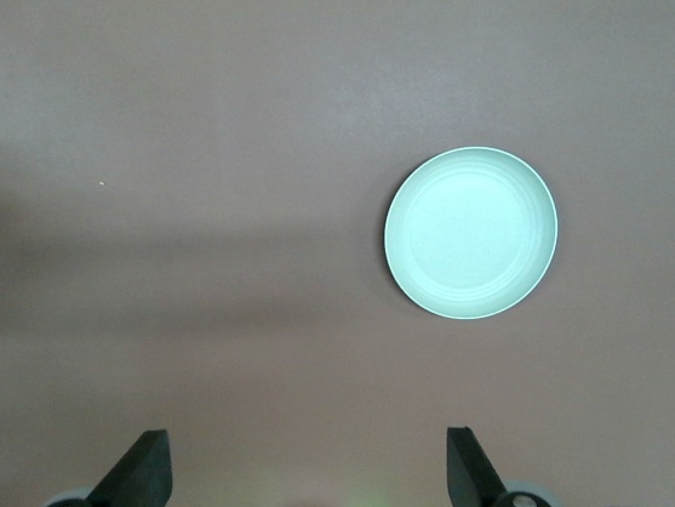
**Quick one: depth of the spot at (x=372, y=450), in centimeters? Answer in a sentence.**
The spot at (x=372, y=450) sits 68.4 centimetres from the camera.

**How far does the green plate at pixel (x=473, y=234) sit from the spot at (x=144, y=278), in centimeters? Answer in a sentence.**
Measured in 3D, the distance from the spot at (x=144, y=278) to the green plate at pixel (x=473, y=234) is 44.5 centimetres.

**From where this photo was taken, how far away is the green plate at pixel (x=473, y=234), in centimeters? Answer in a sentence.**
The z-distance from the camera to the green plate at pixel (x=473, y=234) is 61.9 centimetres.

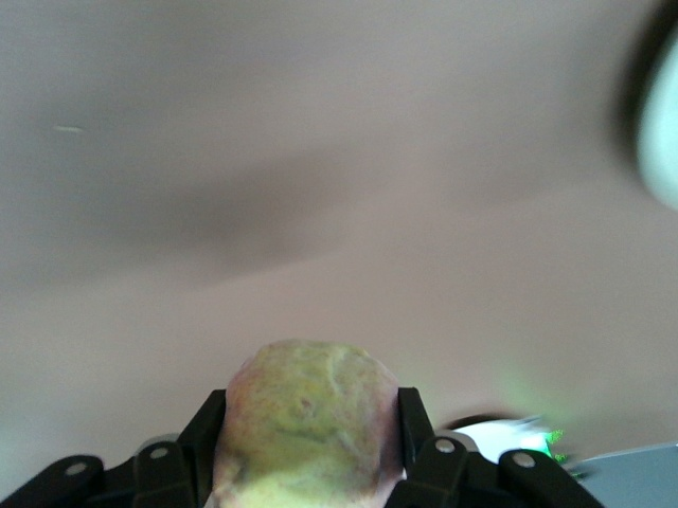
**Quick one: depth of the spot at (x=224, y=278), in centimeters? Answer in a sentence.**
The spot at (x=224, y=278) sits 35.3 centimetres from the camera.

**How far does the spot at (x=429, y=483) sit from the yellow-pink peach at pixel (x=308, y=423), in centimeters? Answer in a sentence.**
Measured in 3D, the distance from the yellow-pink peach at pixel (x=308, y=423) to the spot at (x=429, y=483) is 4.8 centimetres.

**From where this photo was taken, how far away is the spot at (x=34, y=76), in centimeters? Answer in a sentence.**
The z-distance from the camera to the spot at (x=34, y=76) is 24.0 centimetres.

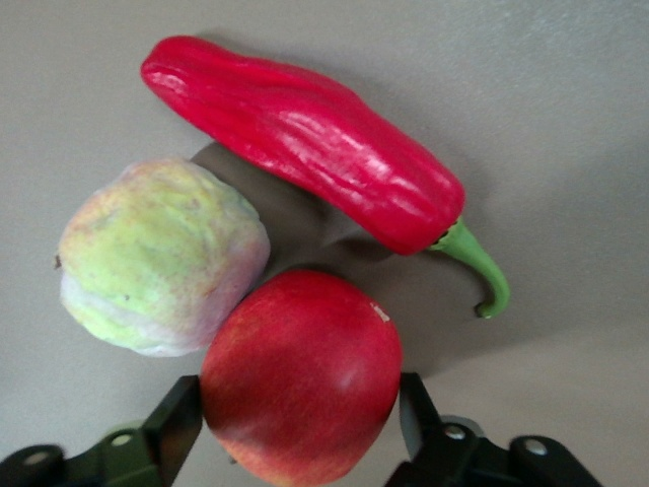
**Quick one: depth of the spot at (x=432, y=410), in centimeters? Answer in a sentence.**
The spot at (x=432, y=410) sits 12.3 centimetres from the camera.

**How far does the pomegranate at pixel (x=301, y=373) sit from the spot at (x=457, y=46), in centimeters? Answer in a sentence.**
Measured in 3D, the distance from the spot at (x=457, y=46) to the pomegranate at pixel (x=301, y=373) is 13.1 centimetres.

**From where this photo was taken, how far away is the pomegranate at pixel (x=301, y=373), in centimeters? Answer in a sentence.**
The z-distance from the camera to the pomegranate at pixel (x=301, y=373) is 12.7 centimetres.

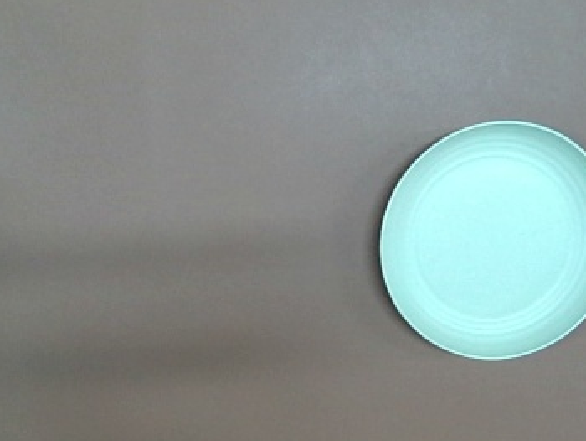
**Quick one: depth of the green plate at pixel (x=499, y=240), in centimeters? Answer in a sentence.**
The green plate at pixel (x=499, y=240) sits 61.2 centimetres from the camera.

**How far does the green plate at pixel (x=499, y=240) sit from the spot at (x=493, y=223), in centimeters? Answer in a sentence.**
Measured in 3D, the distance from the spot at (x=493, y=223) to the green plate at pixel (x=499, y=240) is 1.7 centimetres.

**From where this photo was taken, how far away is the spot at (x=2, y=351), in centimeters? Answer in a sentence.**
The z-distance from the camera to the spot at (x=2, y=351) is 64.7 centimetres.

